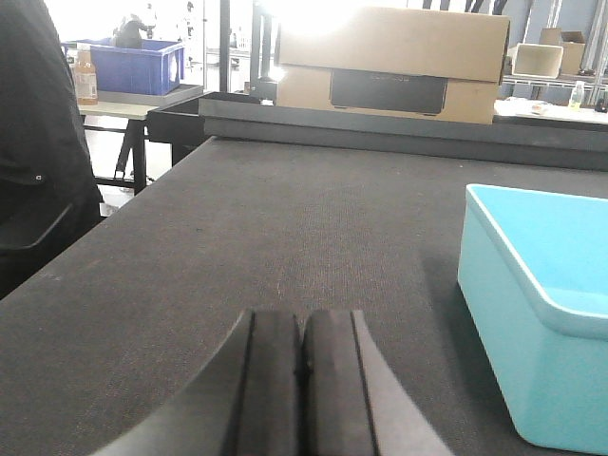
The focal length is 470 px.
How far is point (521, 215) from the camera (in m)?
0.461
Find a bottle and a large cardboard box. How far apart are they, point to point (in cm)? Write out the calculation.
Bottle: at (85, 77), depth ≈ 135.4 cm
Large cardboard box: at (389, 61), depth ≈ 93.1 cm
Difference in the image plane ≈ 78.7 cm
Depth difference = 135.4 - 93.1 = 42.3 cm
Straight-line distance = √(difference in the image plane² + depth difference²) = √(78.7² + 42.3²) = 89.3 cm
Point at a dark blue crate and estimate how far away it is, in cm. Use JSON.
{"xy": [128, 66], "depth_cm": 144.6}
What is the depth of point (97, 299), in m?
0.411
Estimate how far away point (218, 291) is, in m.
0.433
